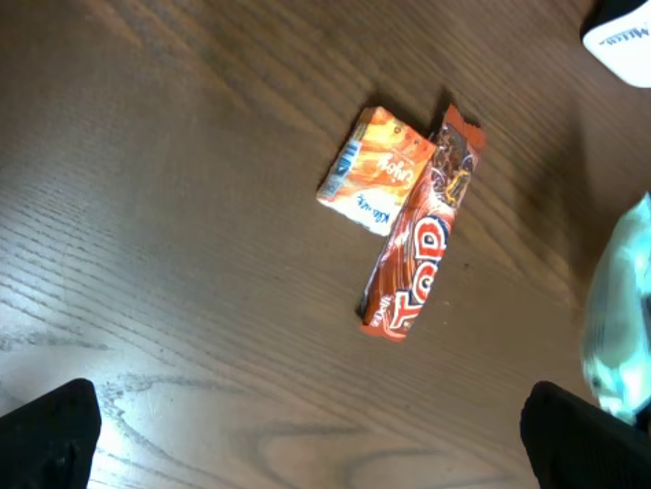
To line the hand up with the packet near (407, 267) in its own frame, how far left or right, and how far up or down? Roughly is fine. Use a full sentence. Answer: The alignment correction needed for the packet near (407, 267) in the end effector's frame is 7 centimeters right and 8 centimeters down.
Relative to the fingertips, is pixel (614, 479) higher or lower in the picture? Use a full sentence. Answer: In the picture, pixel (614, 479) appears lower than the fingertips.
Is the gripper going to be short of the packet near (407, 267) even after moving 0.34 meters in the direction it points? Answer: No
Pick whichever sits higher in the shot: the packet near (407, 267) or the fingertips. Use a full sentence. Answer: In the shot, the packet near (407, 267) appears higher than the fingertips.
